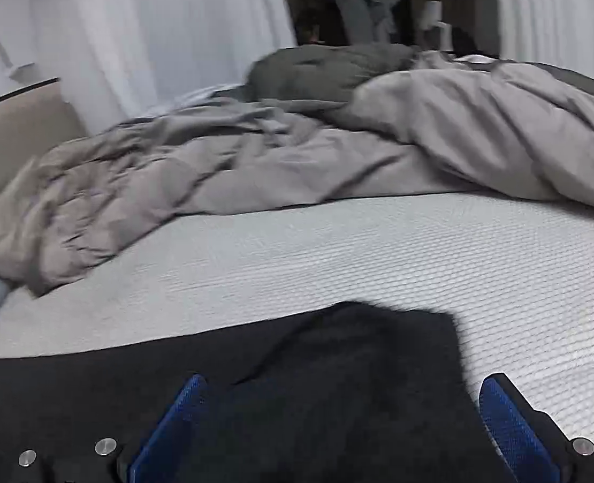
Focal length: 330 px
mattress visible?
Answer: Yes
